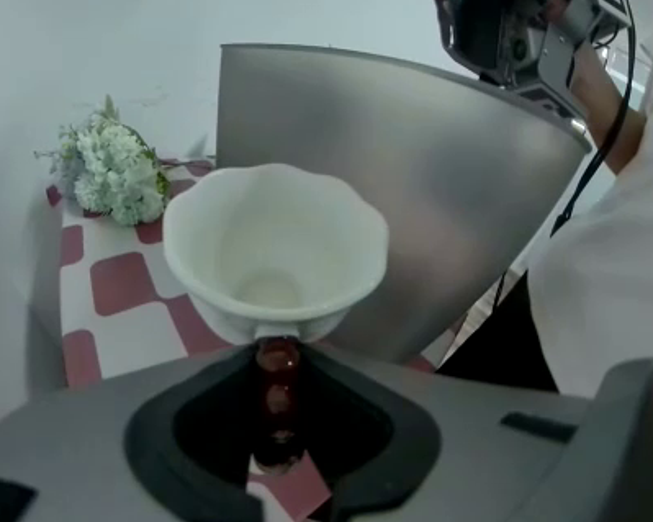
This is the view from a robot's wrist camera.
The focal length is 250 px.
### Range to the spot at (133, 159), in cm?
22.2 cm

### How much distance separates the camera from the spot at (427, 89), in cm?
10.8 cm

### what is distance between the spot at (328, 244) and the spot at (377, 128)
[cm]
7.7 cm

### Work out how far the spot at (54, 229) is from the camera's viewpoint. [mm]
305 mm

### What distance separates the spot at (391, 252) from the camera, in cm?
17.2 cm

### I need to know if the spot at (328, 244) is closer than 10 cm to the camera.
nope

